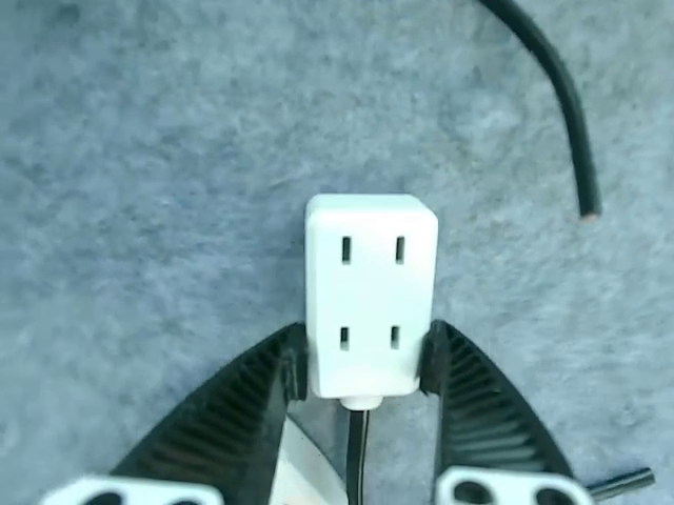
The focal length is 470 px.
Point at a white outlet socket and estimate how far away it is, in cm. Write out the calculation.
Location: (371, 296)
Edges: (305, 301), (432, 301)
Apparent span = 432 - 305 = 127 px
Actual span ≈ 2.9 cm
Depth = focal length × actual span / apparent span = 470 × 2.9 / 127 = 10.7 cm
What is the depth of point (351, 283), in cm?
10.7
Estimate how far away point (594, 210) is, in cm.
13.0
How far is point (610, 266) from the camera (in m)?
0.135
